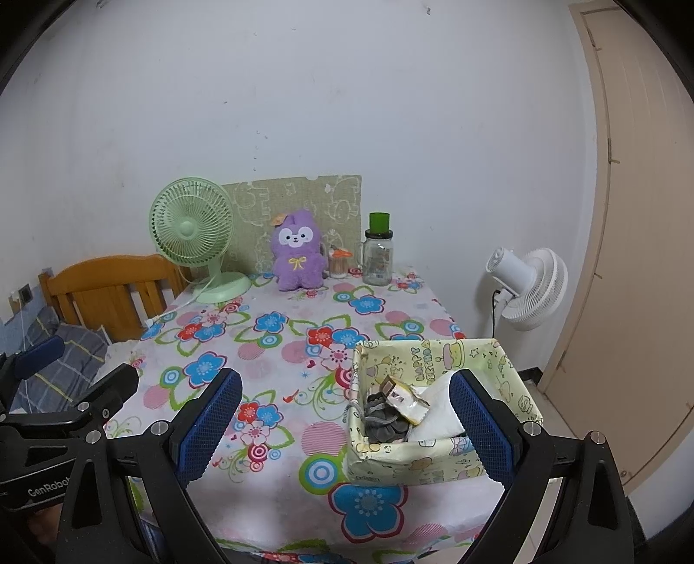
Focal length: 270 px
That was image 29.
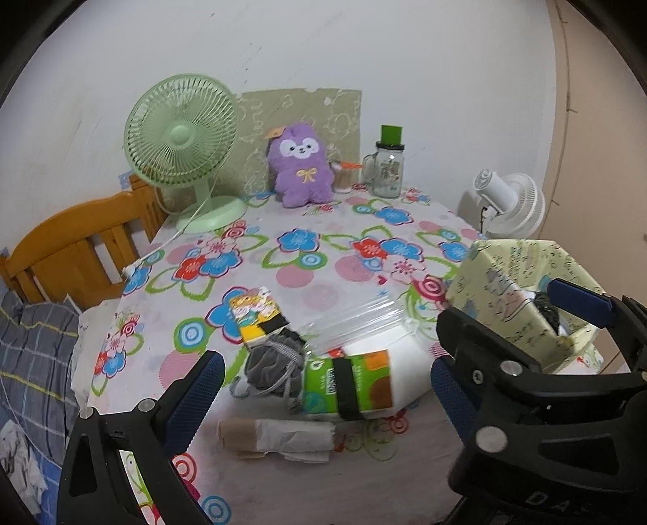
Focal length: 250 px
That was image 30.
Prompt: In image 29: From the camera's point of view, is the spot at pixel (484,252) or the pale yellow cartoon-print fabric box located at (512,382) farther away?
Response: the spot at pixel (484,252)

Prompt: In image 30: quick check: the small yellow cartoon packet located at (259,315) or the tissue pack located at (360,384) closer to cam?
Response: the tissue pack

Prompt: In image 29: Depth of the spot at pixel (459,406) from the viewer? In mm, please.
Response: 97 millimeters

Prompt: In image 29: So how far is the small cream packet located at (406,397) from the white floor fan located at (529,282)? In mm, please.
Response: 697 millimeters

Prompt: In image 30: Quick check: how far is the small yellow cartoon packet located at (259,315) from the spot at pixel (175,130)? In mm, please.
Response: 338 millimeters

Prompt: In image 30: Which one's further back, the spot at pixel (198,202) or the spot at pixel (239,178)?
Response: the spot at pixel (239,178)

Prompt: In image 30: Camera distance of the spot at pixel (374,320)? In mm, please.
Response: 249 millimeters

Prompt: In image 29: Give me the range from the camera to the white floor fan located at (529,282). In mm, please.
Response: 698 millimeters

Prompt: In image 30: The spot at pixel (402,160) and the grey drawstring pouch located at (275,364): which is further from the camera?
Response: the spot at pixel (402,160)

